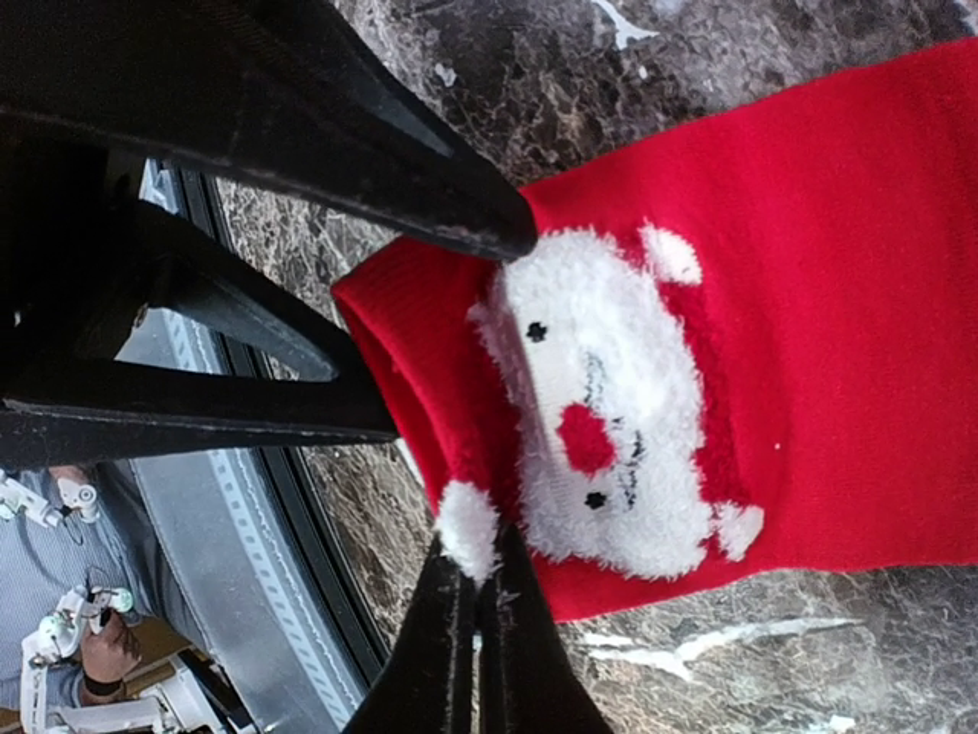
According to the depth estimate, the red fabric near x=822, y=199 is 2.5 in from the camera.
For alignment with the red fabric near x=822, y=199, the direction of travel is right.
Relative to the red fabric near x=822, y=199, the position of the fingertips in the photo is lower.
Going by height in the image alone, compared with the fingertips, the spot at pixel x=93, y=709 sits lower.
